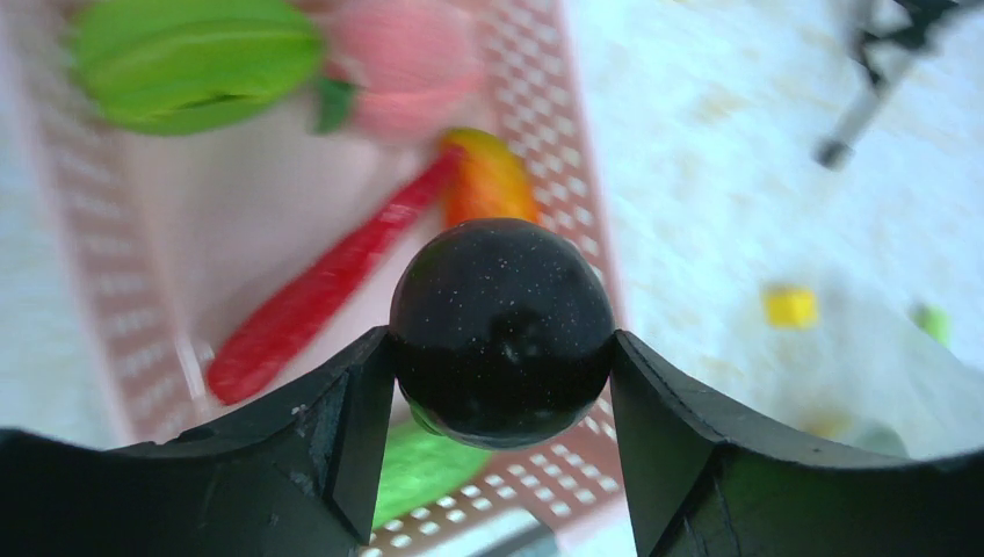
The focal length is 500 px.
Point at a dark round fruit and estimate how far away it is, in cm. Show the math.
Position in the image: (501, 325)
Edge pixels: (484, 218), (518, 447)
Apparent size = √((518 − 484)² + (447 − 218)²) = 232 px
True size ≈ 5.9 cm
Depth = focal length × true size ÷ apparent size = 500 × 5.9 ÷ 232 = 12.7 cm
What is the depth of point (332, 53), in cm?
21.9
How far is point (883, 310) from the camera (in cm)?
47.0
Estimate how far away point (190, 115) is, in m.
0.215
